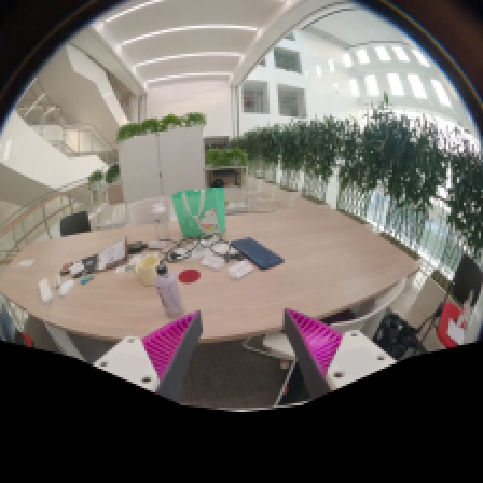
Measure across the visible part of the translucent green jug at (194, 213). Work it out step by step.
Real size ≈ 26.3 cm
Endpoints: (178, 215), (225, 211)
Size in pixels = √((225 − 178)² + (215 − 211)²) = 47 px
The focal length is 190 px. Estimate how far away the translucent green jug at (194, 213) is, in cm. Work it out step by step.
Distance from the camera = focal length × real size ÷ size in pixels = 190 × 26.3 ÷ 47 = 106.3 cm
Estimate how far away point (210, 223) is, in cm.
99.9
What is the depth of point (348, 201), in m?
2.45
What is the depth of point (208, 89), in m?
4.39
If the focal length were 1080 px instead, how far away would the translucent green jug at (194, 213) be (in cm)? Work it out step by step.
Distance from the camera = focal length × real size ÷ size in pixels = 1080 × 26.3 ÷ 47 = 604.3 cm
